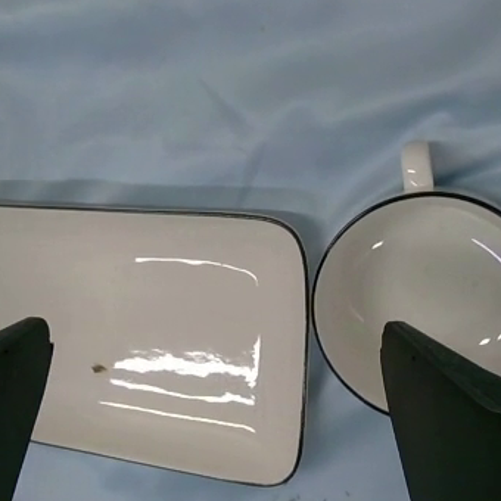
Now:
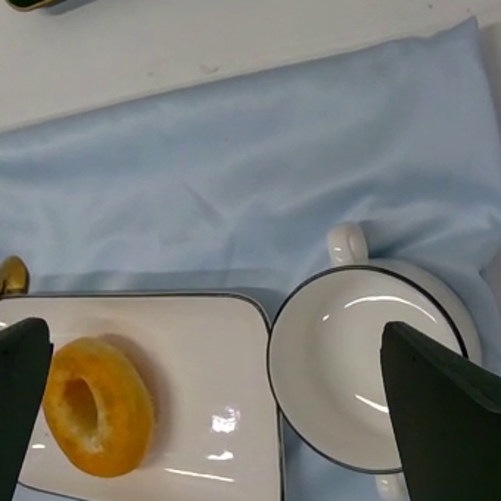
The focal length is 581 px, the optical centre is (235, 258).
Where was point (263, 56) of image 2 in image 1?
out of view
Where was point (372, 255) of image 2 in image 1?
[436, 182]
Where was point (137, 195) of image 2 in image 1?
[137, 88]
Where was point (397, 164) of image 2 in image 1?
[484, 77]
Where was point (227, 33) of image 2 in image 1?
out of view
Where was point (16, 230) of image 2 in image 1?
out of view
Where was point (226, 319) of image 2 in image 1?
[250, 244]
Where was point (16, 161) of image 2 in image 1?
out of view
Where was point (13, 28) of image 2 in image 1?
out of view
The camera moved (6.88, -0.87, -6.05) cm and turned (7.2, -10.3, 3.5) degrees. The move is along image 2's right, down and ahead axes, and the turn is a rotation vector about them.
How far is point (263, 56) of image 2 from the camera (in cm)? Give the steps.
Match in image 1: out of view, so can't triangulate
Depth ≈ 35.9 cm
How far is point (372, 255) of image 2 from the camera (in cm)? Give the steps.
Match in image 1: (436, 182)
Lens distortion: small
Corrected for the turn = (436, 182) rotated by (-7.2, 10.3, -3.5) degrees = (556, 236)
Parallax in x = 556 − 372 = 184 px
Pixels from centre = 556 − 235 = 321 px
Depth = (focal length × move right − pixels from centre × move ahead) / parallax = (581 × 6.88 − 321 × (-6.05)) / 184 = (3997.28 − (-1942.05)) / 184 = 5939.33 / 184 = 32.3 cm
